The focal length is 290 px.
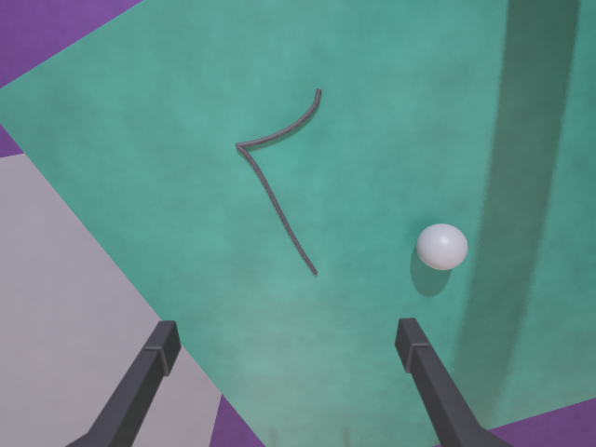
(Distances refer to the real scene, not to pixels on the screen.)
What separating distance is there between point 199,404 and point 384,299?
0.680m

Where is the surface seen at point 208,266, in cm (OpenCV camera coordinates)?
(-12.2, 5.9, 39.9)

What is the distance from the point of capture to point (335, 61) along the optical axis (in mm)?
309

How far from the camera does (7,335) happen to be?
0.475 m

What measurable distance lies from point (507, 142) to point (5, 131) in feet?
5.328

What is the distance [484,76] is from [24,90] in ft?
1.618

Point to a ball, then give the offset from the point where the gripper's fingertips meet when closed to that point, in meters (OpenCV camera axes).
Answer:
(441, 246), offset (0.169, -0.020, 0.212)

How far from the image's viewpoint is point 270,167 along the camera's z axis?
0.350m

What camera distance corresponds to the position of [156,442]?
2.113ft

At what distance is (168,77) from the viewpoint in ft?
1.022

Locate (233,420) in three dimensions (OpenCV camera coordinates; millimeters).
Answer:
(-397, 1210, 1806)

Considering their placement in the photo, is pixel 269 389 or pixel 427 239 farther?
pixel 269 389

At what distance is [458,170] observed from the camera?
0.356 meters

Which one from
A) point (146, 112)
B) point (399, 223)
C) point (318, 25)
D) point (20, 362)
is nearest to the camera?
point (318, 25)

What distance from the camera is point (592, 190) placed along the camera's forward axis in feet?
1.209

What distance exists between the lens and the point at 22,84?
311mm

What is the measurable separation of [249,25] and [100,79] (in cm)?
16.8

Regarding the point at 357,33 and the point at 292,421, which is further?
the point at 292,421
